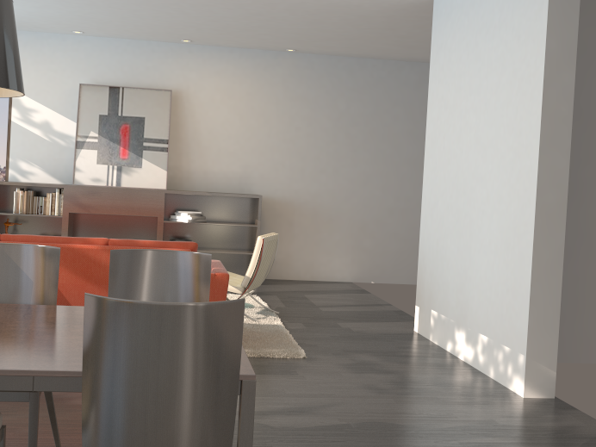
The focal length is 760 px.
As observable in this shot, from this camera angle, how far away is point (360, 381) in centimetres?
526

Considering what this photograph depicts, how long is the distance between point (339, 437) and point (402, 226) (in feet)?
23.0

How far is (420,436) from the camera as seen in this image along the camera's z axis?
419 centimetres

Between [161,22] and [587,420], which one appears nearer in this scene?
[587,420]

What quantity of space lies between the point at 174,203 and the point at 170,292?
260 inches

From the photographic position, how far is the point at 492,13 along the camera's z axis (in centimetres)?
587

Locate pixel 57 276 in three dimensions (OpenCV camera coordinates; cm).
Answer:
(-111, 24, 349)

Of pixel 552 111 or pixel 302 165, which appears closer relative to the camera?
pixel 552 111

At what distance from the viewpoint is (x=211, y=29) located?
30.1 ft

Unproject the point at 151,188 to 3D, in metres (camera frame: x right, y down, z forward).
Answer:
(-1.92, -0.46, 9.89)

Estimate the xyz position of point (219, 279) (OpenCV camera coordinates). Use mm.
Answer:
(-584, 414, 5650)

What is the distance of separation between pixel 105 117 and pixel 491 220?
5906 millimetres

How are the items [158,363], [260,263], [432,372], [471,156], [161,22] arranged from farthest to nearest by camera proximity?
[161,22] → [260,263] → [471,156] → [432,372] → [158,363]

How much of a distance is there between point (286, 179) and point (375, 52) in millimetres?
2094

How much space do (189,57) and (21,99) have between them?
2.27m

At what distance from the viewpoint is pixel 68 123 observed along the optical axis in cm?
1002

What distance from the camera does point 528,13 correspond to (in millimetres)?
5271

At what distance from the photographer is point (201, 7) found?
8.01 m

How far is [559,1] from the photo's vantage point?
16.4 ft

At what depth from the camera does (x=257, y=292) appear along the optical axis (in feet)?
30.3

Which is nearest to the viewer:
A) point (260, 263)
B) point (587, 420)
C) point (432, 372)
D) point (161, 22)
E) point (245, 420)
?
point (245, 420)

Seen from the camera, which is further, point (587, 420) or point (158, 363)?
point (587, 420)

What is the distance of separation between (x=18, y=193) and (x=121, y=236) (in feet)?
4.51
